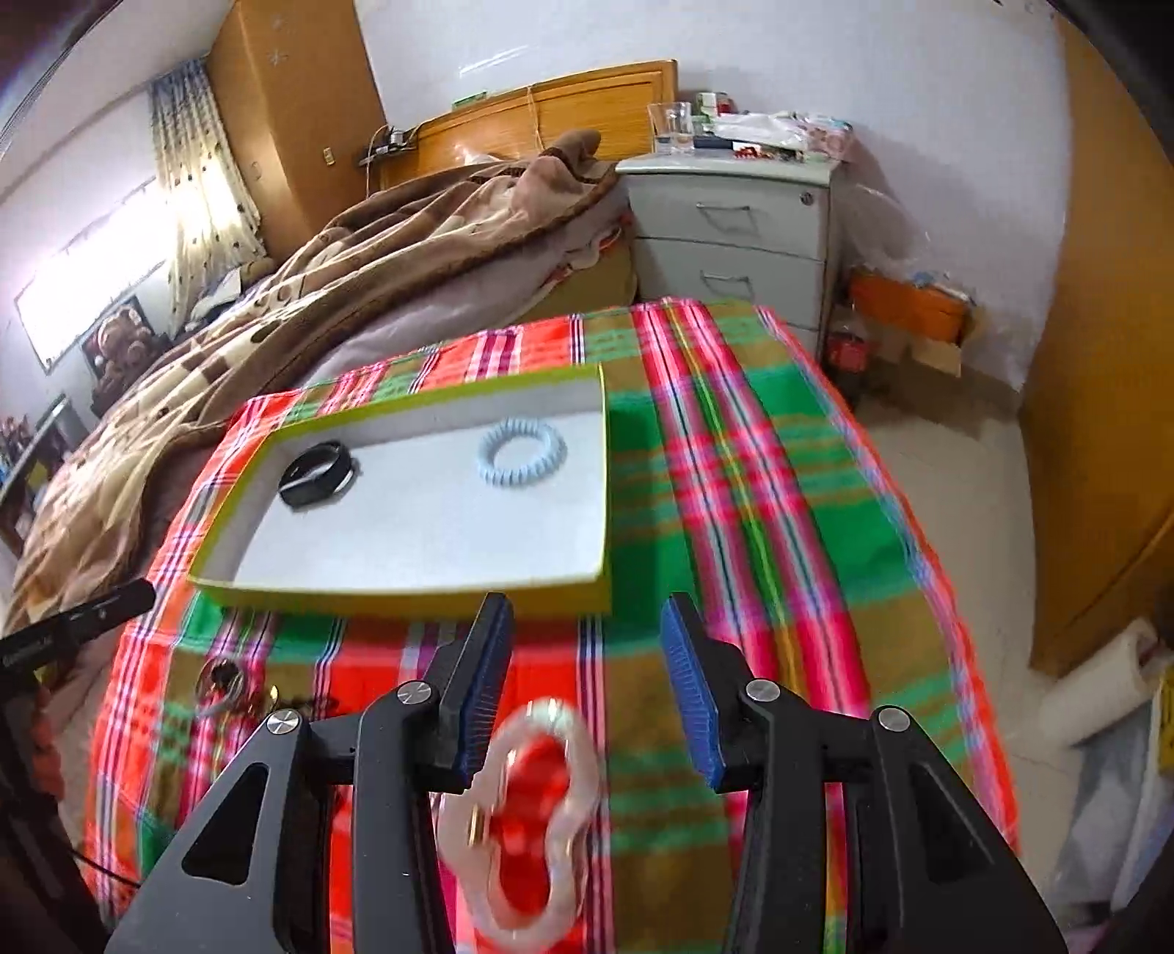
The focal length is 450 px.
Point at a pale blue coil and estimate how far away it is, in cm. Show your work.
Pixel: (552, 455)
Opposite edges: (478, 452), (566, 452)
Size in pixels = 566 - 478 = 88 px
Real size ≈ 5.5 cm
Depth = focal length · real size / size in pixels = 450 · 5.5 / 88 = 28.1 cm
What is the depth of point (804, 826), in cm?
4.4
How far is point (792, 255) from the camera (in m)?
0.658
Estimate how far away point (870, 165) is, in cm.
71.8
